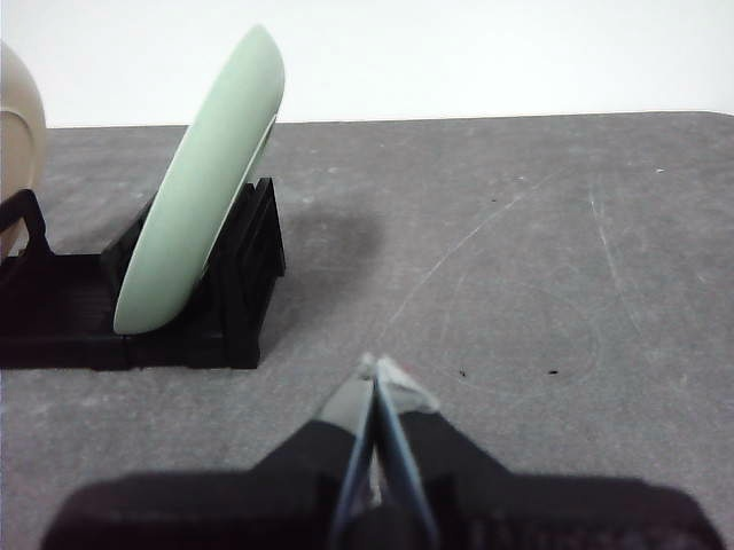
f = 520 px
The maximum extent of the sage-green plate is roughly 0.169 m.
